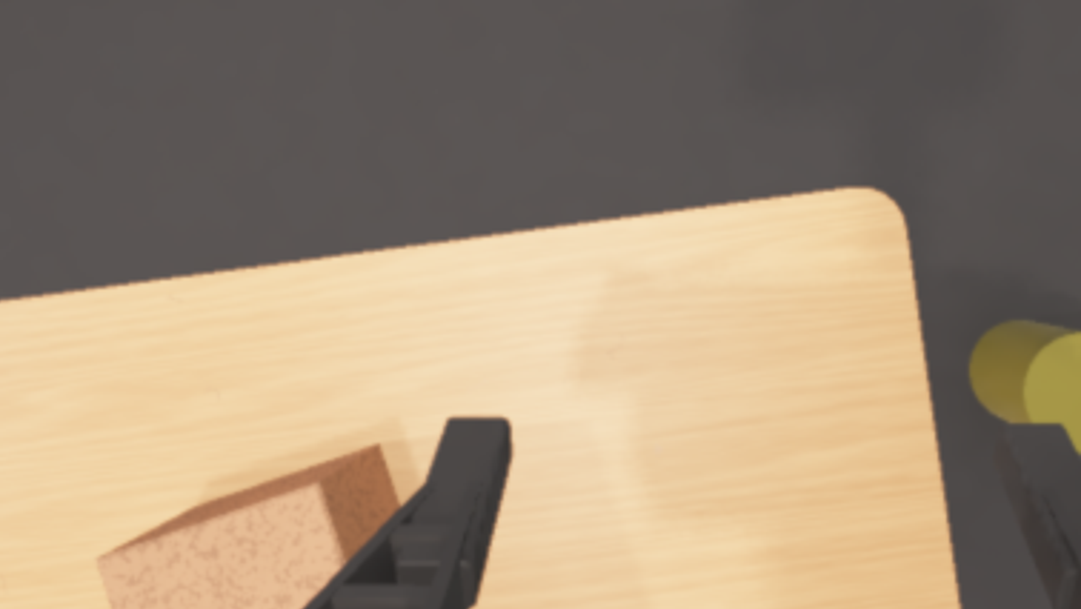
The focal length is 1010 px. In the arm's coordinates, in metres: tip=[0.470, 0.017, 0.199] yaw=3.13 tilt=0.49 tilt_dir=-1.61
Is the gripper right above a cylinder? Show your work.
Cylinder: at (1059, 381)
Going straight down, the gripper lands at: (720, 358)
Gap right in the picture ≈ 0.074 m
Gap up in the picture ≈ 0.000 m
Picture right, in the arm's axes = (cos(yaw), sin(yaw)) = (cos(3.13), sin(3.13)) = (-1.000, 0.012)
Picture up, in the arm's axes = (-sin(yaw), cos(yaw)) = (-0.012, -1.000)
Move = gap right × picture right + gap up × picture up = 0.074 × (-1.000, 0.012) + 0.000 × (-0.012, -1.000) = (-0.074, 0.001) m
Target = tip + move = (0.470, 0.017) + (-0.074, 0.001) = (0.396, 0.018) m
Length of the move = √((-0.074)² + 0.001²) = 0.074 m
Lined up (within 0.02 m)? 0.074 ≥ 0.02, so no
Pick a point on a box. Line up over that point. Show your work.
Box: at (238, 581)
Going straight down, the gripper lands at: (720, 358)
Gap right in the picture ≈ -0.105 m
Gap up in the picture ≈ -0.044 m
Picture right, in the arm's axes = (cos(yaw), sin(yaw)) = (cos(3.13), sin(3.13)) = (-1.000, 0.012)
Picture up, in the arm's axes = (-sin(yaw), cos(yaw)) = (-0.012, -1.000)
Move = gap right × picture right + gap up × picture up = -0.105 × (-1.000, 0.012) + (-0.044) × (-0.012, -1.000) = (0.106, 0.043) m
Target = tip + move = (0.470, 0.017) + (0.106, 0.043) = (0.576, 0.060) m
Length of the move = √(0.106² + 0.043²) = 0.114 m
Lined up before the move (within 0.02 m)? 0.114 ≥ 0.02, so no
